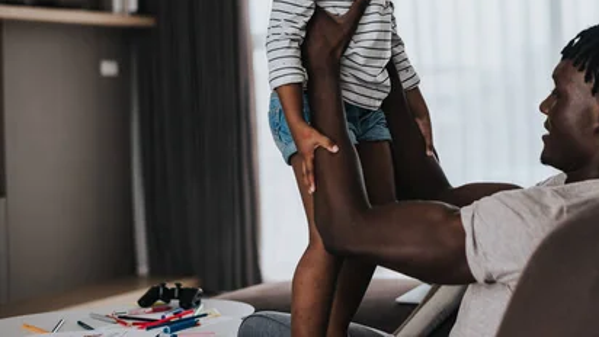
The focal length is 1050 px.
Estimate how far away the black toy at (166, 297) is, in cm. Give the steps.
Edge pixels: (142, 295), (202, 296)
Physical size ≈ 15.9 cm
Size in pixels = √((202 - 142)² + (296 - 295)²) = 60 px
Distance = focal length · physical size / size in pixels = 1050 · 15.9 / 60 = 278.2 cm
